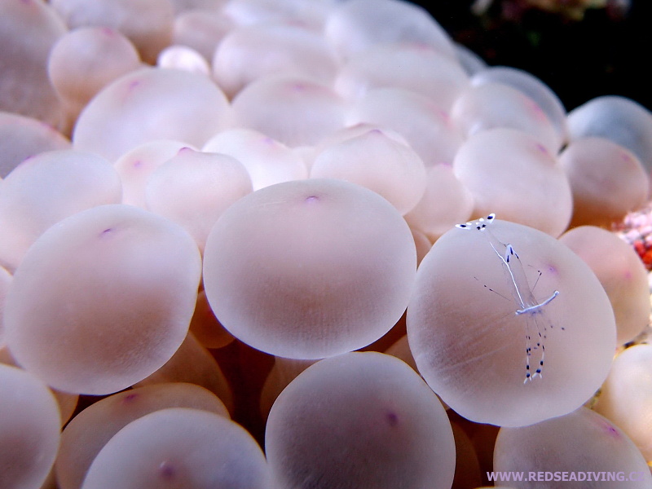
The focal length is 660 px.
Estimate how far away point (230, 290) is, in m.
0.08
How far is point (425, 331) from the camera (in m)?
0.08
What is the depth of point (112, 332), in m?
0.07
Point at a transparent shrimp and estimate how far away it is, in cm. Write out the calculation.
Pixel: (520, 297)
Edges: (489, 215), (541, 376)
Size in pixels = √((541 - 489)² + (376 - 215)²) = 169 px
Real size ≈ 2.0 cm
Depth = focal length × real size / size in pixels = 660 × 2.0 / 169 = 7.8 cm
